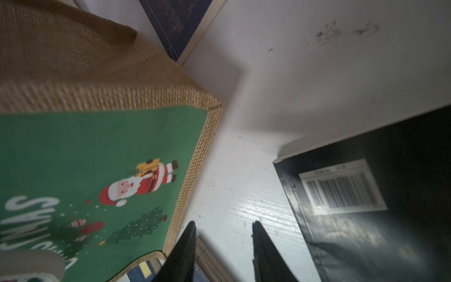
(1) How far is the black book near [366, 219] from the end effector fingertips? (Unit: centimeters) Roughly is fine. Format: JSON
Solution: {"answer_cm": 9}
